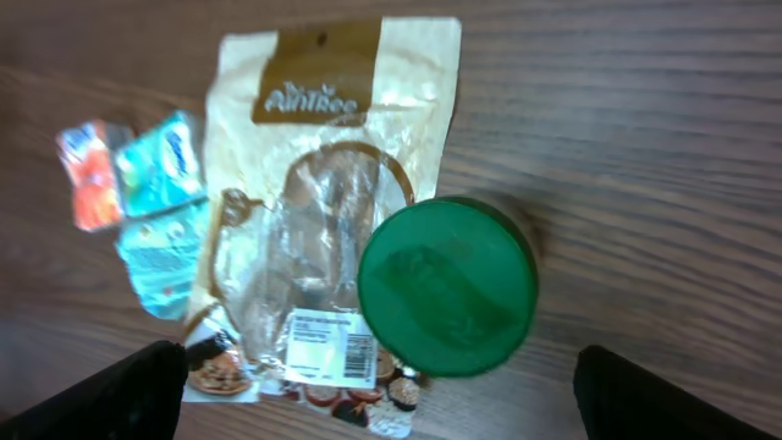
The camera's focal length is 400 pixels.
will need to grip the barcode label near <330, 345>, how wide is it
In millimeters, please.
About 50mm
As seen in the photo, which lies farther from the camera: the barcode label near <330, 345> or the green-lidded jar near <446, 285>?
The barcode label
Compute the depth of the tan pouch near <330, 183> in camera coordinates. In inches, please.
About 8.6in
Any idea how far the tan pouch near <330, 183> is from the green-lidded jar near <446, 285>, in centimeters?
About 10.4cm
